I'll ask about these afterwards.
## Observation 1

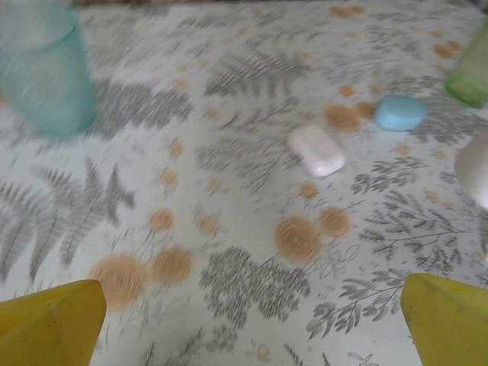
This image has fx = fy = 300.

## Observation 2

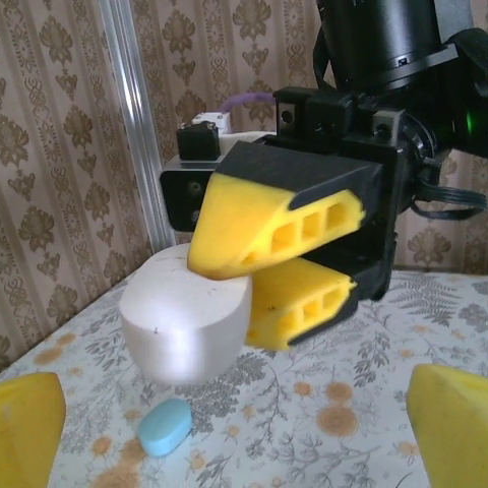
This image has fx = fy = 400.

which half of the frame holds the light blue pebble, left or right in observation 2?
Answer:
left
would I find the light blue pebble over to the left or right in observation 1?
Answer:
right
